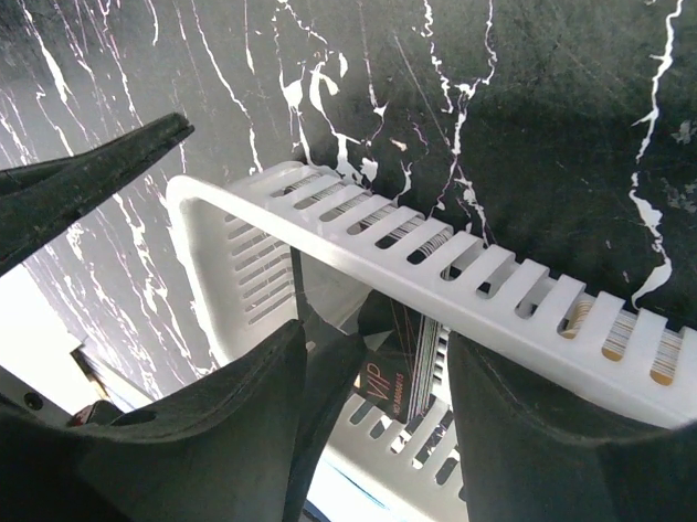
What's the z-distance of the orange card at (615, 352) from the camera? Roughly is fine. The depth is 0.10 m.
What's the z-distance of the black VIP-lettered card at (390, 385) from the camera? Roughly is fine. The depth is 0.16 m.
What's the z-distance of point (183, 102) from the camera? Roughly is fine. The depth is 0.19 m.
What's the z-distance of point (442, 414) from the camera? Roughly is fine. The depth is 0.18 m.
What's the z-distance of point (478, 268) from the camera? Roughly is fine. The depth is 0.12 m.
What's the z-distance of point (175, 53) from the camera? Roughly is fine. The depth is 0.18 m.
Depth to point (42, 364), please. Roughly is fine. 0.67 m.
